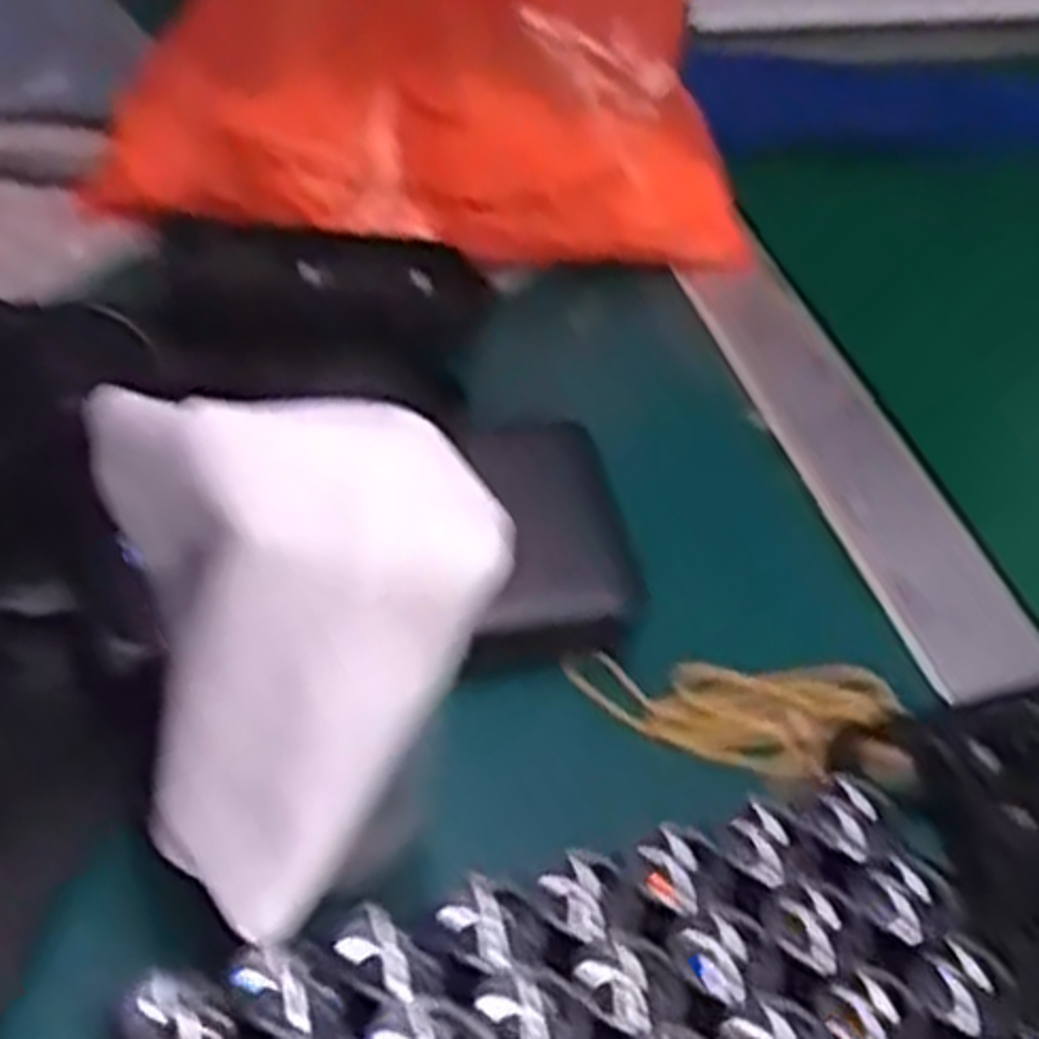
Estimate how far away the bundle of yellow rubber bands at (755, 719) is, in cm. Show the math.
Edge pixels: (586, 697), (904, 711)
Actual size: about 9.1 cm
Size in the image = sqrt((904 - 586)^2 + (711 - 697)^2) = 318 px
Focal length: about 1520 px
Distance from the camera = focal length * actual size / size in the image = 1520 * 9.1 / 318 = 43.5 cm
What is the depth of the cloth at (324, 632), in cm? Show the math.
Edge pixels: (284, 399), (284, 938)
Actual size: about 11.9 cm
Size in the image = 938 - 399 = 539 px
Distance from the camera = focal length * actual size / size in the image = 1520 * 11.9 / 539 = 33.6 cm
